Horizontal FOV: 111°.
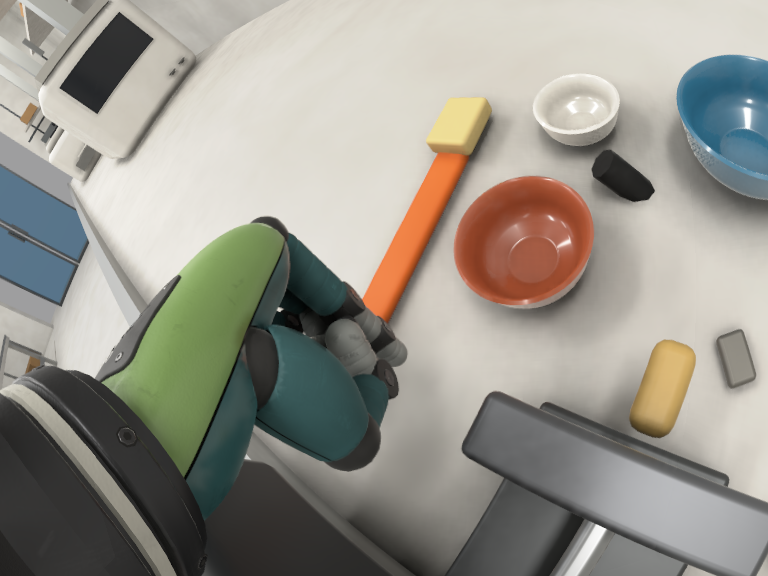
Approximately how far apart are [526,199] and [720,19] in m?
0.296

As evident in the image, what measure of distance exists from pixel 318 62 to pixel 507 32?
13.42 inches

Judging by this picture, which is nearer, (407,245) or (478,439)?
(478,439)

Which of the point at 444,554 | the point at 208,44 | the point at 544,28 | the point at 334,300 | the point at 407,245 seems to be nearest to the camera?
the point at 334,300

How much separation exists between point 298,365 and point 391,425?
0.589ft

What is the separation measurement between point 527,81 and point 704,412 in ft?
0.989

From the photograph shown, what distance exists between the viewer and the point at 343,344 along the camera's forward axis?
149mm

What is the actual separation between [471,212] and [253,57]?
869mm

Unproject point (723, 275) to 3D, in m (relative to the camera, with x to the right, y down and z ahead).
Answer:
(0.198, -0.007, 0.172)

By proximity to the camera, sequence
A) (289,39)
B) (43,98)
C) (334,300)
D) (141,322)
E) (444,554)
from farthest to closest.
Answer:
(43,98), (289,39), (444,554), (334,300), (141,322)

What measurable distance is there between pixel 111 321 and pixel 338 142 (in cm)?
377.2

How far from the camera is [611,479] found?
92mm

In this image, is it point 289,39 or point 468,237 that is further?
point 289,39

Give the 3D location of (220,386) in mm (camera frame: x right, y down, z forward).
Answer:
(-35, 21, 78)

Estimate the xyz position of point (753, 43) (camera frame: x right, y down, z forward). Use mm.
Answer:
(321, -213, 189)

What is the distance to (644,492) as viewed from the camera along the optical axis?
0.278 ft

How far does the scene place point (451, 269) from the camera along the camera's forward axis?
282 mm

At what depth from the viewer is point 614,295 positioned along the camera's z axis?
0.210m

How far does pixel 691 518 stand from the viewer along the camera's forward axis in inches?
2.88

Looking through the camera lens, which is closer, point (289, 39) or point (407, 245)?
point (407, 245)

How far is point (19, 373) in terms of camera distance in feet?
15.801

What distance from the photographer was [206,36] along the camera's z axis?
2.728 meters

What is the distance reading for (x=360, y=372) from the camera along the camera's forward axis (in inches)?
5.94
